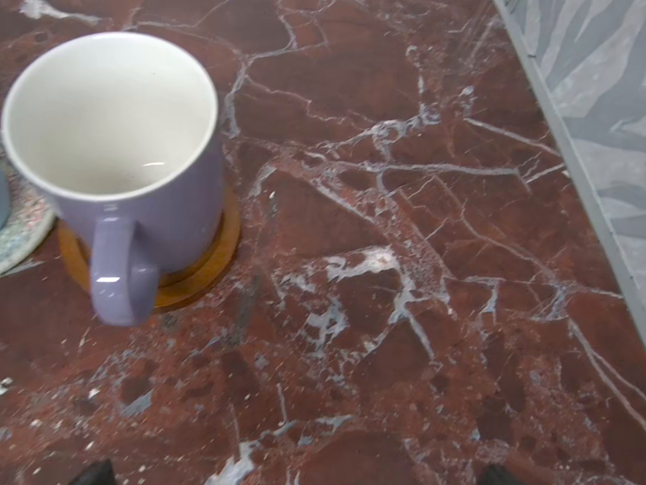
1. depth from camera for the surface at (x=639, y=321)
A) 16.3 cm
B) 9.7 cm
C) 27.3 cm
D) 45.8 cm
C) 27.3 cm
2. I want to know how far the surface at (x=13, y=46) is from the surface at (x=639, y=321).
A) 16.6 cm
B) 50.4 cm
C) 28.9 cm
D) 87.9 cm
B) 50.4 cm
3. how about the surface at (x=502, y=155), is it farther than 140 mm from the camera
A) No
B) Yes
B) Yes
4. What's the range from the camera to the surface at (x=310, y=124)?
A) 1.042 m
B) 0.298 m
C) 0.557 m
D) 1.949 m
B) 0.298 m
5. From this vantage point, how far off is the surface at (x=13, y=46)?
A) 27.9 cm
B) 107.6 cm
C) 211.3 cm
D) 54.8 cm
A) 27.9 cm
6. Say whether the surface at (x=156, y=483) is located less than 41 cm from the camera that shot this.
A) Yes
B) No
A) Yes
